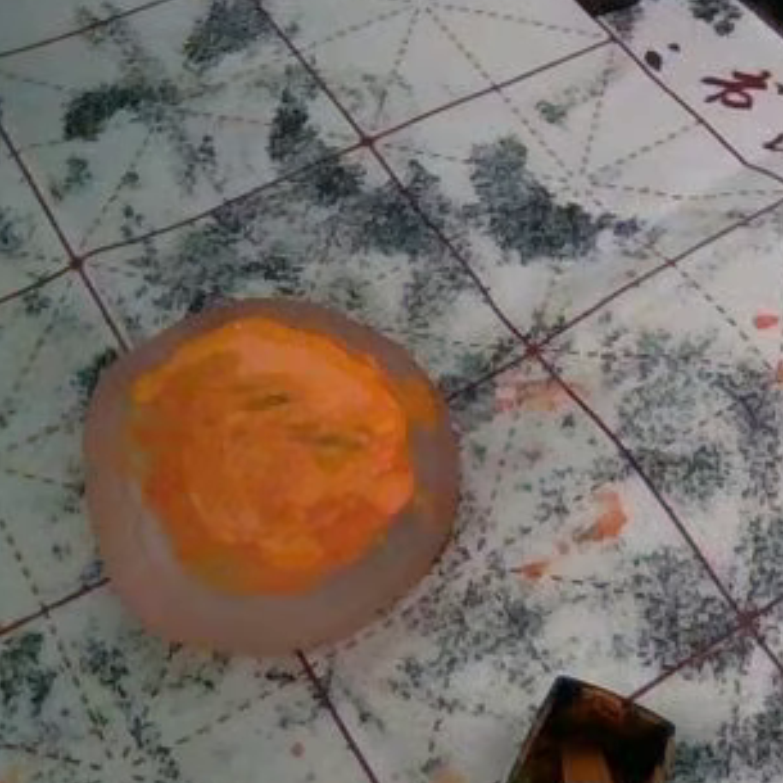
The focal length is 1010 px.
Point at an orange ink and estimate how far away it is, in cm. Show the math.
Pixel: (270, 432)
Opposite edges: (157, 520), (389, 378)
Span in the image = √((389 - 157)² + (520 - 378)²) = 272 px
Real span ≈ 6.9 cm
Distance from the camera = focal length × real span / span in the image = 1010 × 6.9 / 272 = 25.6 cm
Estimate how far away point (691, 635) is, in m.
0.252
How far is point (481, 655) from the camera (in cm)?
24.9
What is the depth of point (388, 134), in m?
0.328
